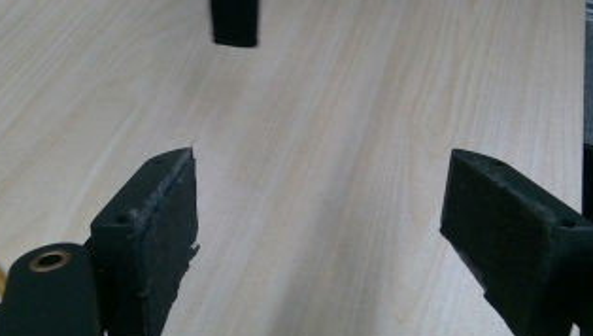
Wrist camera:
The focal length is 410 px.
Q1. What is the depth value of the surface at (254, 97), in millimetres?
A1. ~225 mm

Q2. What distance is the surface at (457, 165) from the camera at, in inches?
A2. ~4.0 in

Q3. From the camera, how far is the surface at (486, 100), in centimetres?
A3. ~22.3 cm

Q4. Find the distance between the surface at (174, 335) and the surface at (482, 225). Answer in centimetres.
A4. ~13.2 cm

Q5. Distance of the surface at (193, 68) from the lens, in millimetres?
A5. ~235 mm

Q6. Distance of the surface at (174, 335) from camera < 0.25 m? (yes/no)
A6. Yes

